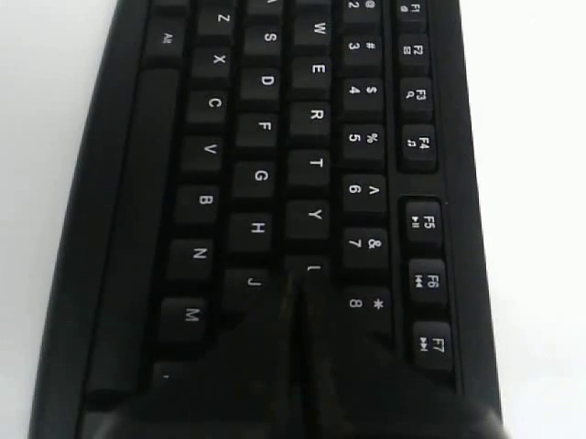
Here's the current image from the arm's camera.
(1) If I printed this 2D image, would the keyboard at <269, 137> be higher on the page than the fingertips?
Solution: Yes
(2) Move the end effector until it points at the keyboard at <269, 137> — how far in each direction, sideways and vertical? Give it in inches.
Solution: 0.4 inches left / 1.5 inches up
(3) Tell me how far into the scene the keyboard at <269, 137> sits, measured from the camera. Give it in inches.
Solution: Approx. 6.3 inches
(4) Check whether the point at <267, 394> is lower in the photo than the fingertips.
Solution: Yes
